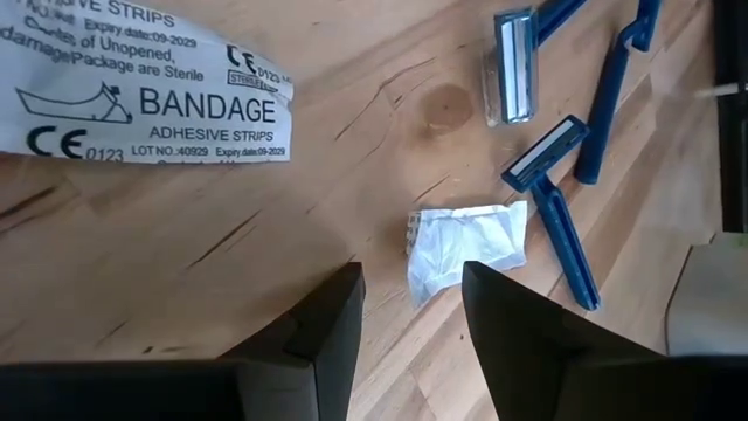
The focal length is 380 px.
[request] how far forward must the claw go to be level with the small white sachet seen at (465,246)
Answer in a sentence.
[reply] The axial distance from the jaws to the small white sachet seen at (465,246) is 0.012 metres.
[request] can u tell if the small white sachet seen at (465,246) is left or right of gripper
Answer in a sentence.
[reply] The lateral correction needed for the small white sachet seen at (465,246) is to the right.
